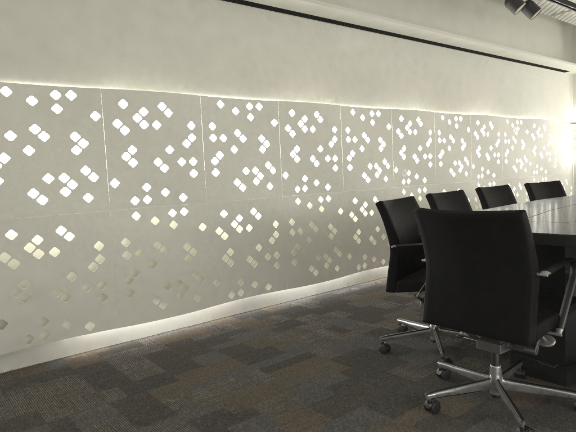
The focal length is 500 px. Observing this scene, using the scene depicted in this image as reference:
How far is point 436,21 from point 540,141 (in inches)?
86.5

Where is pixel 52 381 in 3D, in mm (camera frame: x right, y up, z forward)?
(-1092, -769, 2314)

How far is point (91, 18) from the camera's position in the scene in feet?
8.76

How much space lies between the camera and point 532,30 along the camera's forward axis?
18.8 feet

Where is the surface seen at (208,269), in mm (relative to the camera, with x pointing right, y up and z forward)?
(-491, -334, 3098)

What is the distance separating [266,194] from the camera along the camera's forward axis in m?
3.34

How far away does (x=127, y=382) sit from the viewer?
226cm

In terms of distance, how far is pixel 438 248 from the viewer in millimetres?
1837

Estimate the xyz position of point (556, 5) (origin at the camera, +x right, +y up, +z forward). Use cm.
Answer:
(273, 214, 508)

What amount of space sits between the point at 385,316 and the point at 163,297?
4.42ft

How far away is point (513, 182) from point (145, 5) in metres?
4.23

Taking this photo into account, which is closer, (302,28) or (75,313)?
(75,313)

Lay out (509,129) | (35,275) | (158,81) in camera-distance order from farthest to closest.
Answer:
1. (509,129)
2. (158,81)
3. (35,275)

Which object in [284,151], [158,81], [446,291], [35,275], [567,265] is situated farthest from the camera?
[284,151]

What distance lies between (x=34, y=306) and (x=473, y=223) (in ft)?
6.89

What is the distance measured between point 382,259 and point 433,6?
7.78 feet

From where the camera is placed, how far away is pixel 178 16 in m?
2.98

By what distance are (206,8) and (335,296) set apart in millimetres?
2140

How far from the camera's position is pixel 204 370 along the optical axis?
7.75 feet

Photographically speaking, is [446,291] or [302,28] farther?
[302,28]

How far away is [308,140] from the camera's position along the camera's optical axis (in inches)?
141

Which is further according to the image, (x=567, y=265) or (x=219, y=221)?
(x=219, y=221)

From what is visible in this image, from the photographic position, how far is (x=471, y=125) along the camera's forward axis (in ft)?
16.0
